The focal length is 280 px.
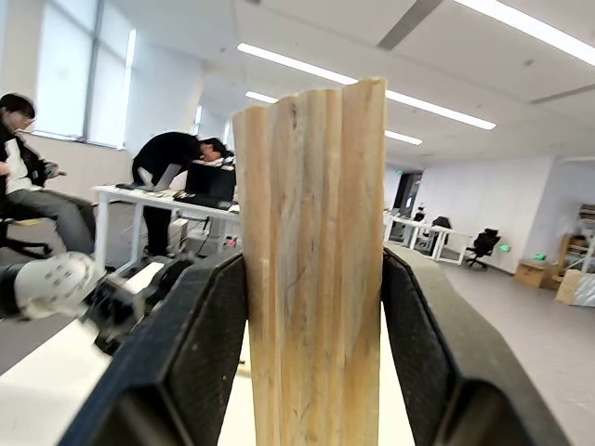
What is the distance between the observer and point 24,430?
0.909ft

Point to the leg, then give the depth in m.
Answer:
(311, 259), 0.081 m

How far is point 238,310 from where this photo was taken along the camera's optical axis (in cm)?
8.4

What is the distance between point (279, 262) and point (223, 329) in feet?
0.08

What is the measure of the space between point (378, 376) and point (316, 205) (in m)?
0.06

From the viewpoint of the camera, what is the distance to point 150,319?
0.195 feet

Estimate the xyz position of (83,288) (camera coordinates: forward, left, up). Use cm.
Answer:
(29.9, 23.8, -5.5)

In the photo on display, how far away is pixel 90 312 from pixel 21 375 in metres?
0.16

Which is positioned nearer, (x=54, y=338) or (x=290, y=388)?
(x=290, y=388)

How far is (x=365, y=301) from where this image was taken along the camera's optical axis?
0.08m

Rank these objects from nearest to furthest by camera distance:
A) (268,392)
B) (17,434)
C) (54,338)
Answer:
(268,392) → (17,434) → (54,338)

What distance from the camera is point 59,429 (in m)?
0.29

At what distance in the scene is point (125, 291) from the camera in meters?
0.30

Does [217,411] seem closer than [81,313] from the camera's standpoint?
Yes

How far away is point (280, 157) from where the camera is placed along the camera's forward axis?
0.266 feet

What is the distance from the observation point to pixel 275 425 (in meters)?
0.10

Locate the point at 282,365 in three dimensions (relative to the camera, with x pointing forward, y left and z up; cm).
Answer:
(8.9, 0.8, -4.1)

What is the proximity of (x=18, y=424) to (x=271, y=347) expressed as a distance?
383 millimetres
